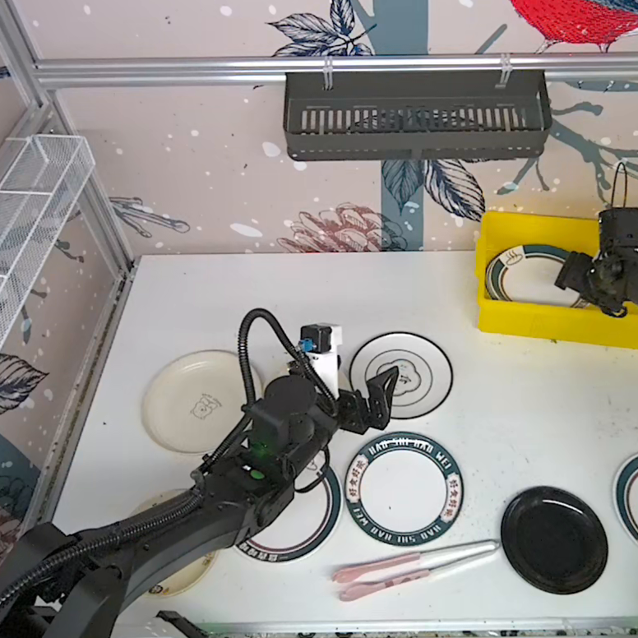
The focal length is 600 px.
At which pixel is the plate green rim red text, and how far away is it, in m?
(404, 487), 0.914 m
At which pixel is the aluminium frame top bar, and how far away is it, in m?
(279, 76), 0.942 m
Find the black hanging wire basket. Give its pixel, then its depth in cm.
(330, 122), 96.7 cm
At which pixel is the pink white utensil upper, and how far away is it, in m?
(342, 574), 0.818 m
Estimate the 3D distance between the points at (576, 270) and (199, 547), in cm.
73.7
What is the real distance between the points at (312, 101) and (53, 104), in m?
0.44
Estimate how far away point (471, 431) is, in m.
0.99
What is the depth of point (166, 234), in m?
1.25
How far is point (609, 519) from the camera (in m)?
0.88
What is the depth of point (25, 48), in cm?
92.6
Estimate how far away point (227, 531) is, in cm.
58.8
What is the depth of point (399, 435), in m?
0.97
